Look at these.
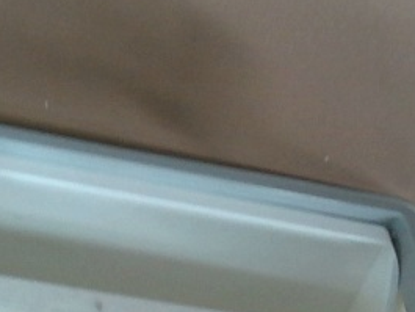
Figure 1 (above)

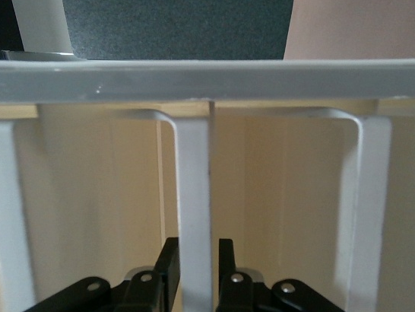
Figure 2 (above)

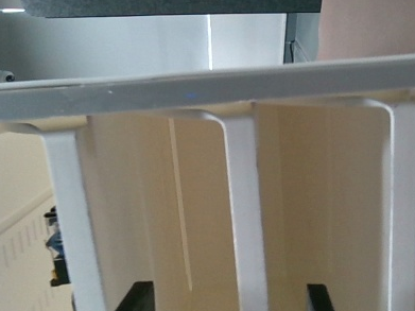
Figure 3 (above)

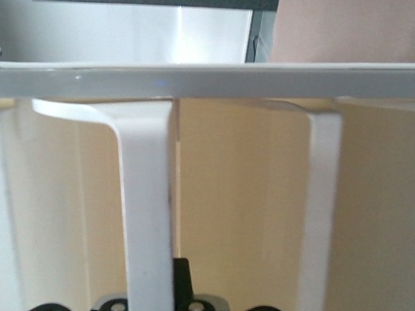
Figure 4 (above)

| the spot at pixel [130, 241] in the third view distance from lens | 22.3 centimeters. |
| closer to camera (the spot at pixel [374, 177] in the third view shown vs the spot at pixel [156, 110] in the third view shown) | The spot at pixel [156, 110] in the third view shown. |
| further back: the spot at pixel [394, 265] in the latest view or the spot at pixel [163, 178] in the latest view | The spot at pixel [394, 265] in the latest view. |
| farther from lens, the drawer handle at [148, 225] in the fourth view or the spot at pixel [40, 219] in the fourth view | The spot at pixel [40, 219] in the fourth view. |
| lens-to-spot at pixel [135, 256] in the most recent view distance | 9.9 centimeters. |
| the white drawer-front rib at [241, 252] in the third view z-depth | 16.8 centimeters. |
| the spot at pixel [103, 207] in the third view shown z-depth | 18.1 centimeters. |
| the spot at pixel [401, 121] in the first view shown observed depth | 26.0 centimeters. |
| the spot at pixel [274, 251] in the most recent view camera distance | 21.5 centimeters. |
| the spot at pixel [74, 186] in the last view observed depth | 23.1 centimeters. |
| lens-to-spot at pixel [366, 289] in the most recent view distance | 24.7 centimeters. |
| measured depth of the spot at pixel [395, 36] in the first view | 24.0 centimeters. |
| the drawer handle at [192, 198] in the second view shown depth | 10.6 centimeters. |
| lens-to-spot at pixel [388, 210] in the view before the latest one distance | 17.0 centimeters. |
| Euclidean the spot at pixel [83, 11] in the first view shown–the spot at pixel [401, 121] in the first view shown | 13.9 centimeters. |
